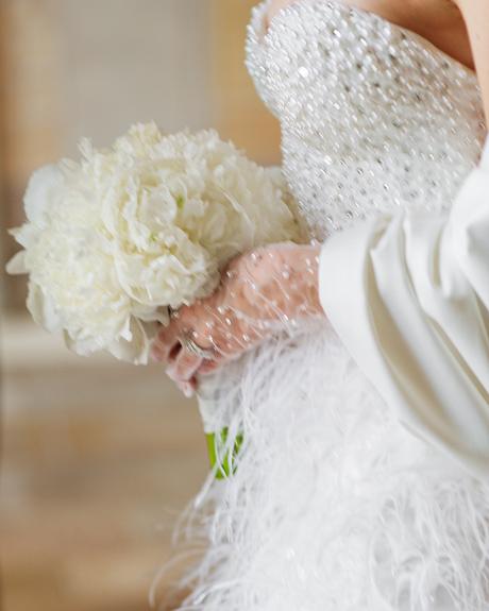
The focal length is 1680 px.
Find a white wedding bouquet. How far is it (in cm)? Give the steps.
Location: (141, 234)
Opposite edges: (29, 291), (273, 168)
Span in the image = sqrt((273 - 29)^2 + (291 - 168)^2) = 273 px
Actual span ≈ 22.0 cm
Distance from the camera = focal length * actual span / span in the image = 1680 * 22.0 / 273 = 135.4 cm
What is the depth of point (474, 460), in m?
1.224
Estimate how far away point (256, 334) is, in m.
1.345
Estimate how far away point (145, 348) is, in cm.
139.1
